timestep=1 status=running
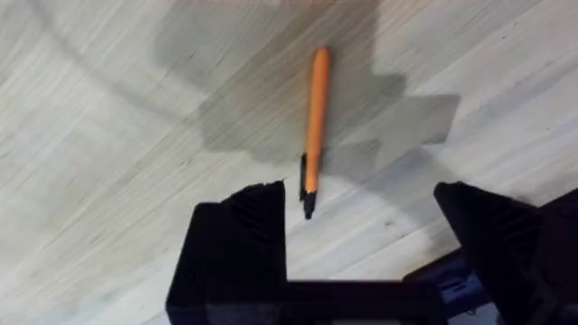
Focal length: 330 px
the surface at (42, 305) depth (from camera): 13.5 inches.
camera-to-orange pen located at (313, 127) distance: 9.2 inches.
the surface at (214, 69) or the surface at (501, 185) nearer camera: The surface at (214, 69).
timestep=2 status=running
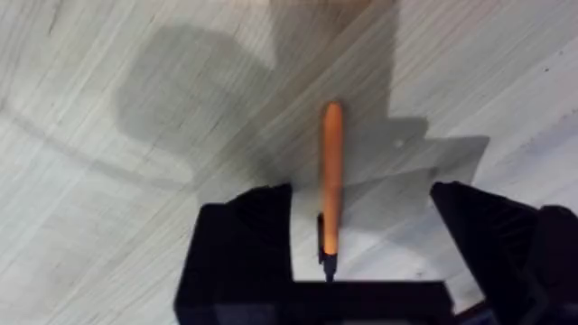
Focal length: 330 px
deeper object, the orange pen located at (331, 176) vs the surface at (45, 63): The orange pen located at (331, 176).
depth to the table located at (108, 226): 8.1 inches.
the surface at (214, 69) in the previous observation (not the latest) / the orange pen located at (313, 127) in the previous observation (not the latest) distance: 3.0 inches.
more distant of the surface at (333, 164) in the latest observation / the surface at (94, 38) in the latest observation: The surface at (333, 164) in the latest observation.
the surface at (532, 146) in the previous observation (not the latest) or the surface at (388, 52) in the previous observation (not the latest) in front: The surface at (388, 52) in the previous observation (not the latest).
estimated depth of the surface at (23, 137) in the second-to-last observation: 9.0 inches.
